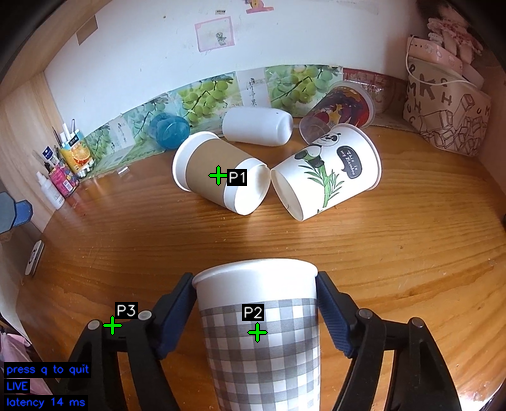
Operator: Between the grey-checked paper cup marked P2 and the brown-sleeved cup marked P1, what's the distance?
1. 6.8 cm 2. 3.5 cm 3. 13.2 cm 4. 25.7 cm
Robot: 3
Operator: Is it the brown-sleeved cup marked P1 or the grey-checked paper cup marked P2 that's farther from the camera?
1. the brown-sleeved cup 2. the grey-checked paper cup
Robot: 1
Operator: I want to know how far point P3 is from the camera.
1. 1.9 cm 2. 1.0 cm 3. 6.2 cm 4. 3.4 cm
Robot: 3
